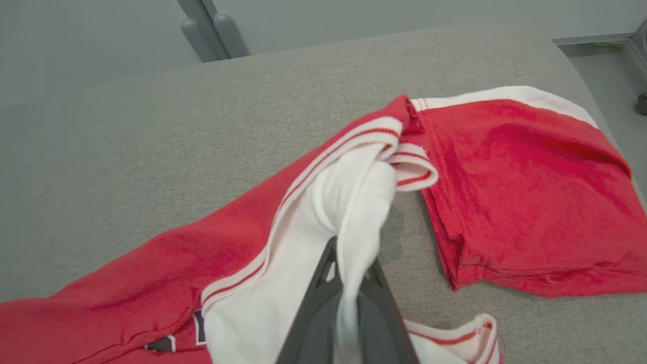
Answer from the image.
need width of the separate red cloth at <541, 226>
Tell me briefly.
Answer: Something like 6.0 in.
